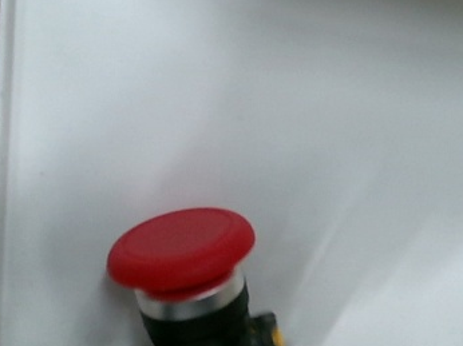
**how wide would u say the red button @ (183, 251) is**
About 1.5 inches.

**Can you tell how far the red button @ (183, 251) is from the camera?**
The depth is 5.1 inches.

